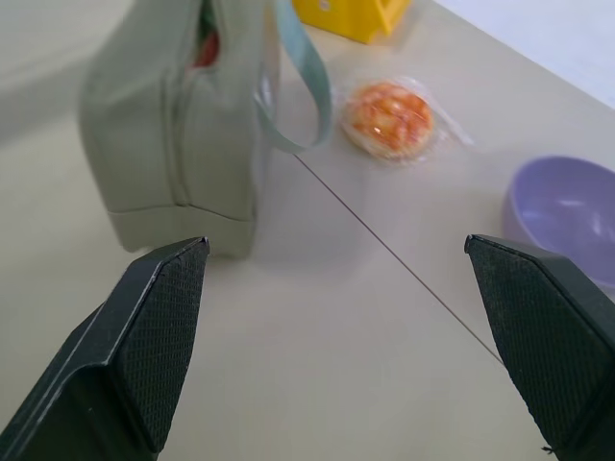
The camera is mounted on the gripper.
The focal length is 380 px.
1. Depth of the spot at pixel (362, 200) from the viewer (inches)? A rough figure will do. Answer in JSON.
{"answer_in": 15}
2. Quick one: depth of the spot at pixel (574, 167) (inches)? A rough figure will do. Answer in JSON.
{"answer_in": 14}
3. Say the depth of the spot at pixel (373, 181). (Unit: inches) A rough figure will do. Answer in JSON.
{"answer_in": 15}
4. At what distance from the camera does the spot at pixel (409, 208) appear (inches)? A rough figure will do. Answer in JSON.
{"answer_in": 14}
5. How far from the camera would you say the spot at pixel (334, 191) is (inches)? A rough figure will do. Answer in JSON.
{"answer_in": 15}
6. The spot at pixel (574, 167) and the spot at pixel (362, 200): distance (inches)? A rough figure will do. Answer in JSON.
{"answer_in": 8}
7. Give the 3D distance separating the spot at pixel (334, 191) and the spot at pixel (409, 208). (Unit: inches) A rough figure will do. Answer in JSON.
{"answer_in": 3}
